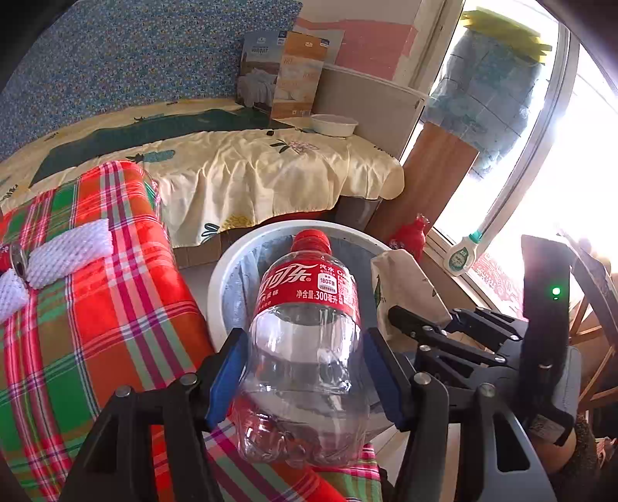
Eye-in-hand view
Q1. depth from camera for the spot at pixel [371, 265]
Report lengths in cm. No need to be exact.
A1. 22 cm

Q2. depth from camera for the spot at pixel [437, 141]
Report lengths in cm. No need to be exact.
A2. 84 cm

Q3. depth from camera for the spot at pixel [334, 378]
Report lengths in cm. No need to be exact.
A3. 9 cm

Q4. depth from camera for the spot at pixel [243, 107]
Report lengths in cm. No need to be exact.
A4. 108 cm

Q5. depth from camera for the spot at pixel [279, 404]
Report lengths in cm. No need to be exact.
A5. 8 cm

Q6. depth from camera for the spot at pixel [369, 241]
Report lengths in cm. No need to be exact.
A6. 30 cm

